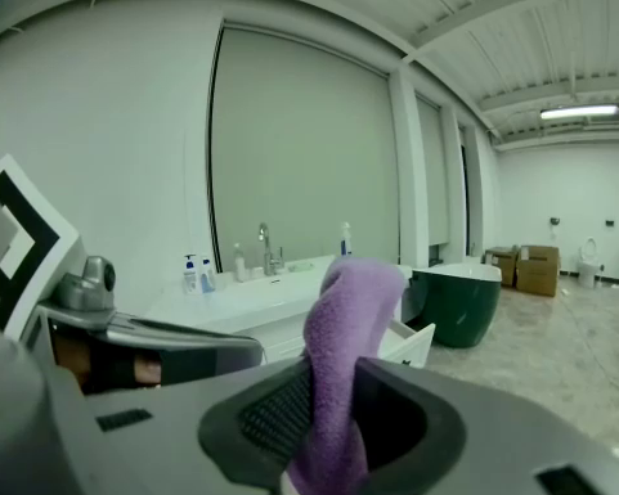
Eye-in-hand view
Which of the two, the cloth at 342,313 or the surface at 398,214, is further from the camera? the surface at 398,214
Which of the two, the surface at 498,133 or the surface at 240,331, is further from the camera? the surface at 498,133
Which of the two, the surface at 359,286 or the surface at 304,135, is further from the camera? the surface at 304,135
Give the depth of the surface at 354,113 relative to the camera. ~1.40 metres
